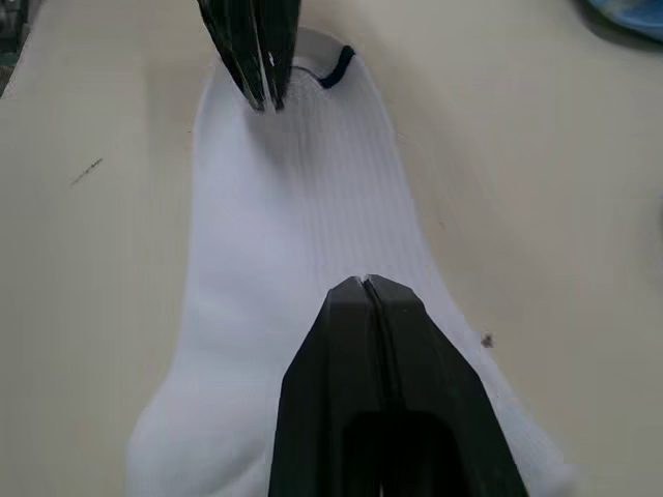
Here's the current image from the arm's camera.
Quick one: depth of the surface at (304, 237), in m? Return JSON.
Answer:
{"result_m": 0.134}
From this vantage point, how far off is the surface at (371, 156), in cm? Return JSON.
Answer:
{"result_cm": 15.9}
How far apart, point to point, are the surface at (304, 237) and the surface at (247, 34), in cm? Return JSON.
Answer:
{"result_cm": 6.4}
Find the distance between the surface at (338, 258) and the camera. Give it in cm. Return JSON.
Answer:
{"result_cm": 13.1}
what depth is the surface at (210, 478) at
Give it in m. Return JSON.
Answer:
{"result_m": 0.088}
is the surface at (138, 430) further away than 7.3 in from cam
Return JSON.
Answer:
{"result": false}
